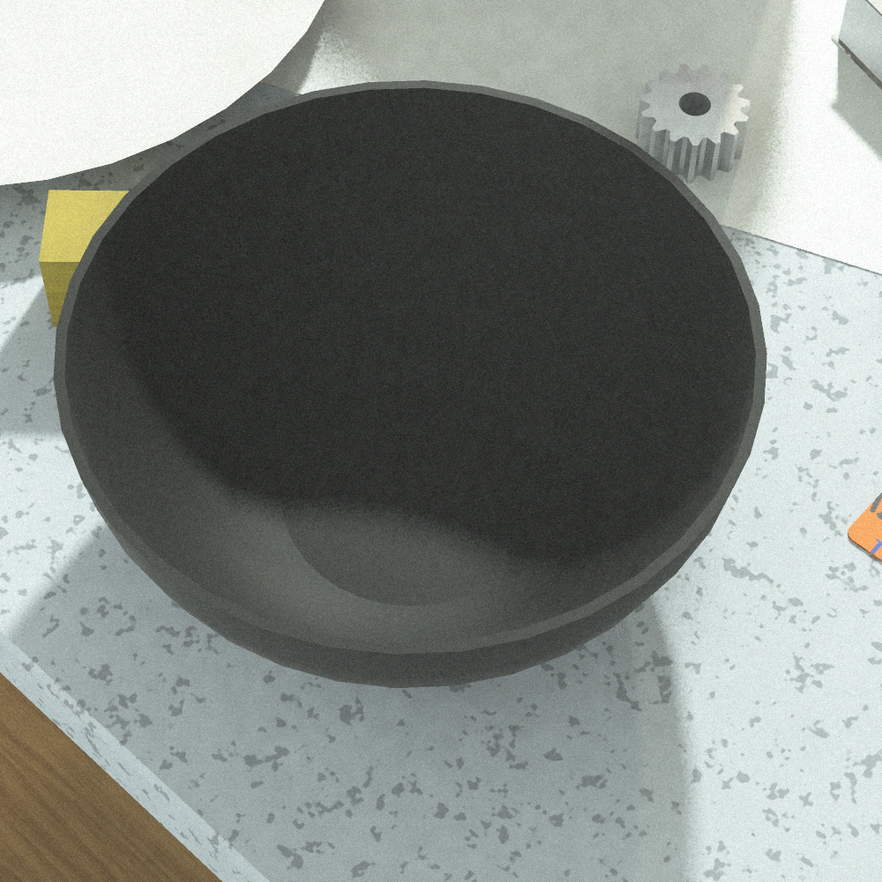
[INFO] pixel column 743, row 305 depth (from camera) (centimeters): 60.9
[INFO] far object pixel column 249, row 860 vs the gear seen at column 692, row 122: gear seen at column 692, row 122
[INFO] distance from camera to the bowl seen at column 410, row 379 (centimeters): 68.2
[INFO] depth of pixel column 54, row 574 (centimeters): 64.8
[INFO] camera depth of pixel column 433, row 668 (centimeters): 55.5
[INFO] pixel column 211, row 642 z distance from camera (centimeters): 63.6
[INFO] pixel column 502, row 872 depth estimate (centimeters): 59.7
